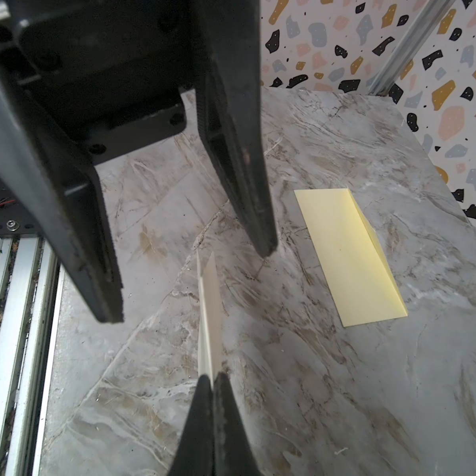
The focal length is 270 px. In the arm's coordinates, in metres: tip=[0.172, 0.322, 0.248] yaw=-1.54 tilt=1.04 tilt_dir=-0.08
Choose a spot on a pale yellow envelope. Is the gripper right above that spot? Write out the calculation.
Pale yellow envelope: pixel (365, 293)
Going straight down, the gripper lands at: (172, 405)
Gap right in the image: about 0.275 m
Gap up in the image: about 0.133 m
Image right, in the arm's axes = (cos(yaw), sin(yaw)) = (cos(-1.54), sin(-1.54)) = (0.031, -1.000)
Image up, in the arm's axes = (-sin(yaw), cos(yaw)) = (1.000, 0.031)
Move = gap right * image right + gap up * image up = 0.275 * (0.031, -1.000) + 0.133 * (1.000, 0.031) = (0.142, -0.271) m
New position = tip + move = (0.172, 0.322) + (0.142, -0.271) = (0.314, 0.051) m
Distance to move = sqrt(0.142^2 + (-0.271)^2) = 0.306 m
Lined up (within 0.02 m)? 0.306 >= 0.02, so no
